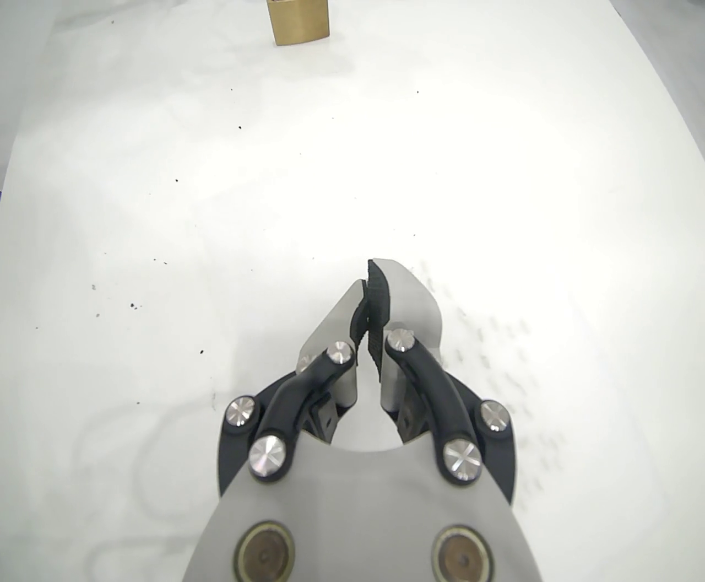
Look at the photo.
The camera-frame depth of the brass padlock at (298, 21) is 191 mm.
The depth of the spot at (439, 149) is 185 mm.
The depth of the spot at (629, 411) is 148 mm.
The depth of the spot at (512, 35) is 226 mm.
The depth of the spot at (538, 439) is 141 mm.
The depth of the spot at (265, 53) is 203 mm.
